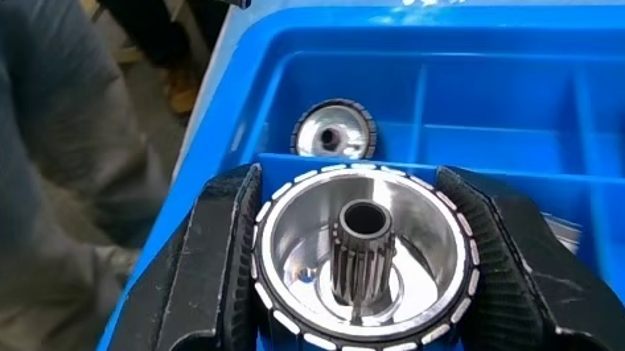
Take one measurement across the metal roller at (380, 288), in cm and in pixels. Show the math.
Actual span ≈ 3.1 cm
Edges: (255, 288), (476, 288)
Span in the image = 476 - 255 = 221 px
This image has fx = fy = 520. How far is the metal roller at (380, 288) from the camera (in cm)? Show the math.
Distance from the camera = focal length · actual span / span in the image = 520 · 3.1 / 221 = 7.3 cm
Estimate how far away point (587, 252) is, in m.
0.14
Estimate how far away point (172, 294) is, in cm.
6.4
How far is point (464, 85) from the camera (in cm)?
18.7
